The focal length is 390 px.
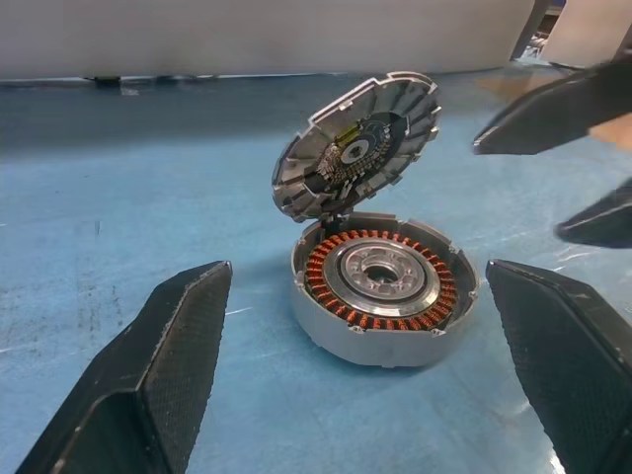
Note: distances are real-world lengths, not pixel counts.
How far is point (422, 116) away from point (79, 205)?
0.24 m

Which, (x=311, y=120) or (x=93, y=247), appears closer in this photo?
(x=311, y=120)

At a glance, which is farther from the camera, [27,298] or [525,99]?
[27,298]

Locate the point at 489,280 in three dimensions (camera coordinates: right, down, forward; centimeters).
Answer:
(4.5, 1.1, 10.2)

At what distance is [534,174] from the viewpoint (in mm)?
388

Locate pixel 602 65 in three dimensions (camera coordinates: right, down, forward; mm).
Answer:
(114, -71, 154)

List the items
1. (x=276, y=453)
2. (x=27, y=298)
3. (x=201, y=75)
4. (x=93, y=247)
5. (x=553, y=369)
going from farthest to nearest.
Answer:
1. (x=201, y=75)
2. (x=93, y=247)
3. (x=27, y=298)
4. (x=276, y=453)
5. (x=553, y=369)

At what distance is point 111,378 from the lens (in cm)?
6.0

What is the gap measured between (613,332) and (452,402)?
11.8 cm

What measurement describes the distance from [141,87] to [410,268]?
1.460 ft

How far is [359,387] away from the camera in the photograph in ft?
0.57

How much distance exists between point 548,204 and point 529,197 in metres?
0.02

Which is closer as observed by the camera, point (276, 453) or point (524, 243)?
point (276, 453)

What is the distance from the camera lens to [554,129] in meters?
0.16

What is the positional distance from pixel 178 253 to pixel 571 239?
206mm

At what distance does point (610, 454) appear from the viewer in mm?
63

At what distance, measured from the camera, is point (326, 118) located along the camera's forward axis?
155 mm

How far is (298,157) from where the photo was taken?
0.559 ft

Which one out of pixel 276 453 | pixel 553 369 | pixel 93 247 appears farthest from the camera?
pixel 93 247

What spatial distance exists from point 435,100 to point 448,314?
0.330 feet

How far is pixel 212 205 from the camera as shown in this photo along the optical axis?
289 mm

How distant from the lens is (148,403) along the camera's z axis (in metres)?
0.06

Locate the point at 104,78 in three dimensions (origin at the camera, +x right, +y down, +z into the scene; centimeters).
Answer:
(-26.4, -19.9, 46.4)
